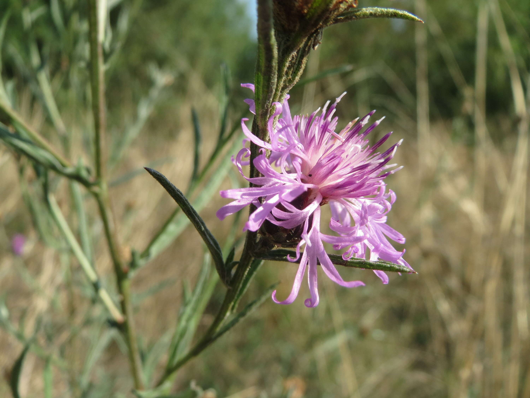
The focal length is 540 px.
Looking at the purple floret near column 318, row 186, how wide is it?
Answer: 4.0cm
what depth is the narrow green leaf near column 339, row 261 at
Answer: 8.6cm
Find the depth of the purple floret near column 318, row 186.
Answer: 9.2cm
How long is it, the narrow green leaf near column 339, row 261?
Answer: 2.5cm
